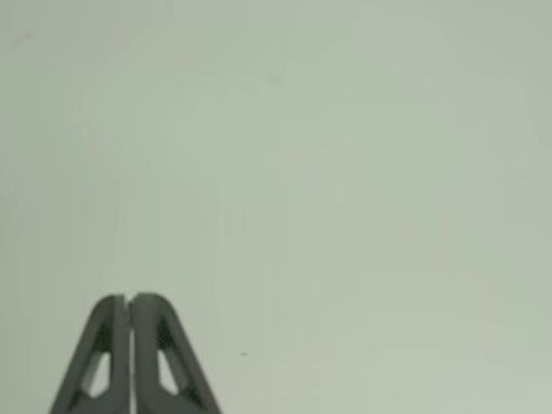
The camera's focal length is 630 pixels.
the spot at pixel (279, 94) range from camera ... 63.8 cm
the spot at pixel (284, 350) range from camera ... 80.2 cm
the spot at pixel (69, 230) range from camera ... 67.0 cm
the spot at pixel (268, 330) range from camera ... 78.4 cm
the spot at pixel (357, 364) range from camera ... 83.2 cm
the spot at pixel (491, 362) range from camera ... 85.8 cm
